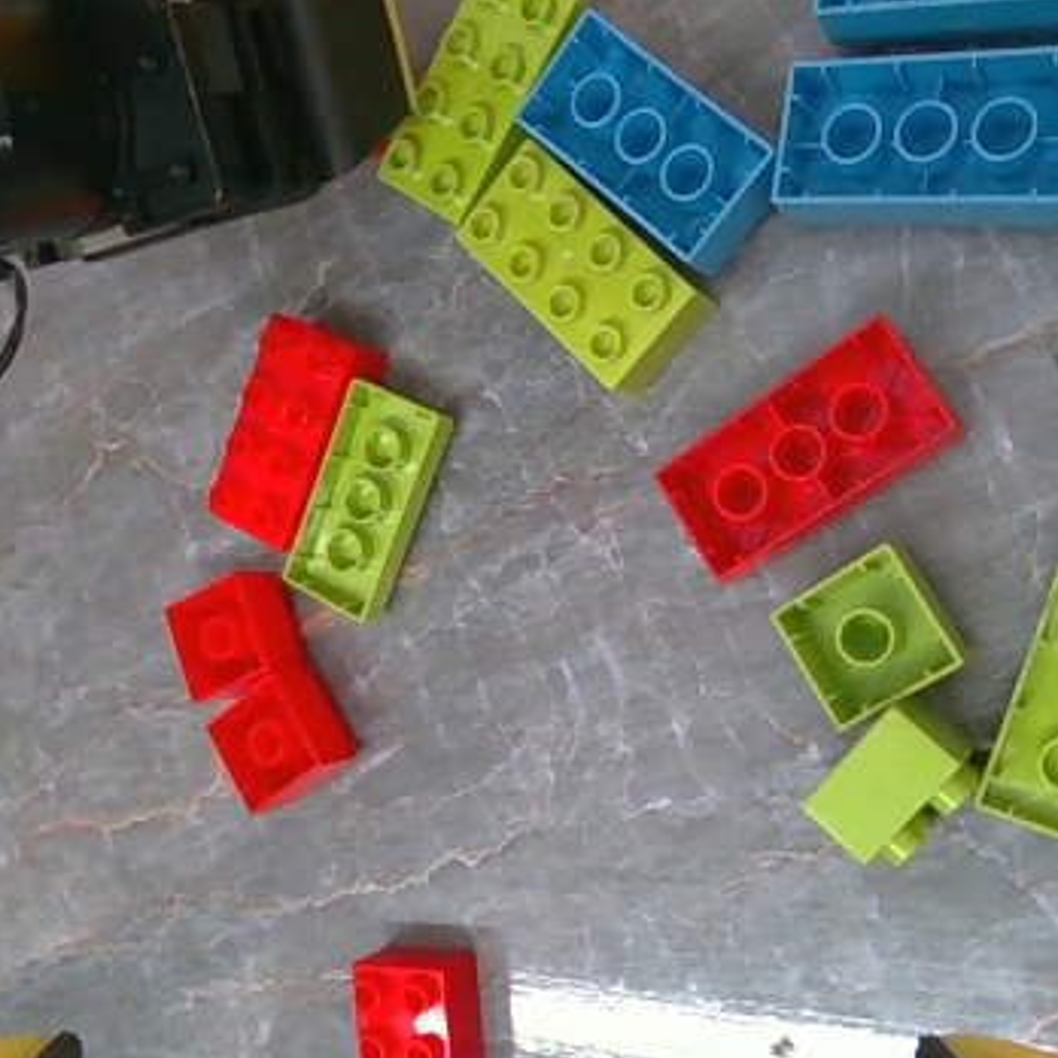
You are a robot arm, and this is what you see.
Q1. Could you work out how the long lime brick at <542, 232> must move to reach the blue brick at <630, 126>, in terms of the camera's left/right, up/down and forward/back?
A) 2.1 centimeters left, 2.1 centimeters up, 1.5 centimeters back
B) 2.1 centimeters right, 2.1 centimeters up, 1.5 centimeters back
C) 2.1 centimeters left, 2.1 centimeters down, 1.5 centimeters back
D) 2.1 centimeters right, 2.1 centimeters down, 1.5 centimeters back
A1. B

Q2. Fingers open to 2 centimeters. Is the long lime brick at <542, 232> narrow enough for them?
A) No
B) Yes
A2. A

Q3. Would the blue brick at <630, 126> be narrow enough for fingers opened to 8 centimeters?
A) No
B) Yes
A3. B

